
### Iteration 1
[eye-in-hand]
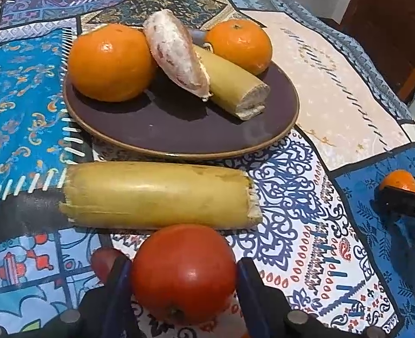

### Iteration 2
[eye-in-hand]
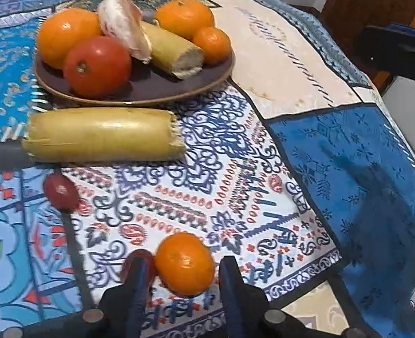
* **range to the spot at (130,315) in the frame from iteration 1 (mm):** 122

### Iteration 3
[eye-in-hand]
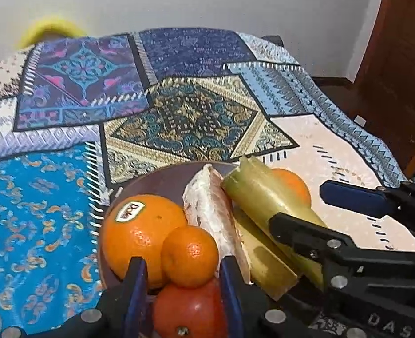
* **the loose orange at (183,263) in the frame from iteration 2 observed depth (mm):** 127
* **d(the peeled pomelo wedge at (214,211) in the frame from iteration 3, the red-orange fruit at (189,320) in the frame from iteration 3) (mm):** 68
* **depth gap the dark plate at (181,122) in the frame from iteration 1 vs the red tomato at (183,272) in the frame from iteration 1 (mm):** 95
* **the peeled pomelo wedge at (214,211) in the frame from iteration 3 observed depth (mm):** 170
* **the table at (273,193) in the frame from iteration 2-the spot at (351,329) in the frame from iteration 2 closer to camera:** spot at (351,329) in the frame from iteration 2
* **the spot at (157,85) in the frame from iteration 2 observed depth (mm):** 226
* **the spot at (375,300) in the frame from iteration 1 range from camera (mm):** 147
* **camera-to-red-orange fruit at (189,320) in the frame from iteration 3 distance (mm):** 132
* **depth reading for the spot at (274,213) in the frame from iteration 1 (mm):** 173
